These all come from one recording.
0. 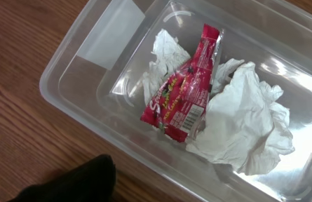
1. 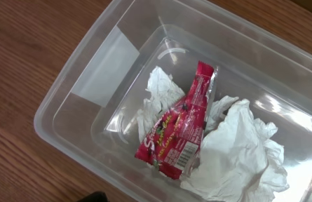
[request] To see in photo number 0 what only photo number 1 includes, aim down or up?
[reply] up
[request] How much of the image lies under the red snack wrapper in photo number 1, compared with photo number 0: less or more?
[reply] less
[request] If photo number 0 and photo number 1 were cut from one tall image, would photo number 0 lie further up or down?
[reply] down
